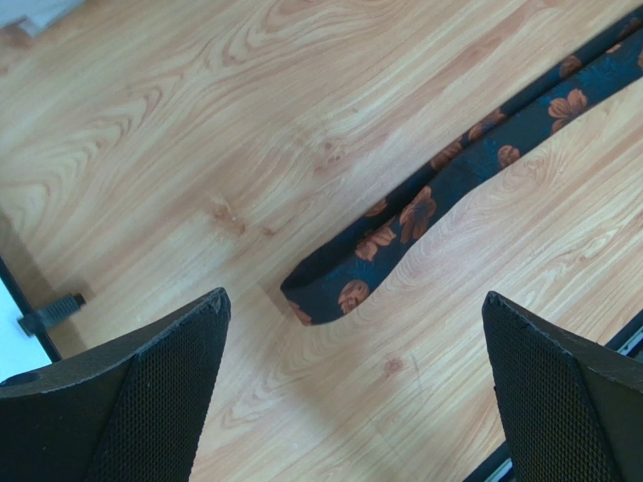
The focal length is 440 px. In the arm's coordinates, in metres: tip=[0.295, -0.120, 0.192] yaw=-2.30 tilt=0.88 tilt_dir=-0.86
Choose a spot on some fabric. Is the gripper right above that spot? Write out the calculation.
Fabric: pixel (340, 273)
Spot straight below the gripper: (318, 270)
Gap right in the picture ≈ 0.015 m
Gap up in the picture ≈ 0.000 m
Picture right, in the arm's axes = (cos(yaw), sin(yaw)) = (cos(-2.30), sin(-2.30)) = (-0.666, -0.746)
Picture up, in the arm's axes = (-sin(yaw), cos(yaw)) = (0.746, -0.666)
Move = gap right × picture right + gap up × picture up = 0.015 × (-0.666, -0.746) + 0.000 × (0.746, -0.666) = (-0.010, -0.011) m
Target = tip + move = (0.295, -0.120) + (-0.010, -0.011) = (0.285, -0.131) m
Length of the move = √((-0.010)² + (-0.011)²) = 0.015 m
Lined up (within 0.02 m)? 0.015 < 0.02, so yes
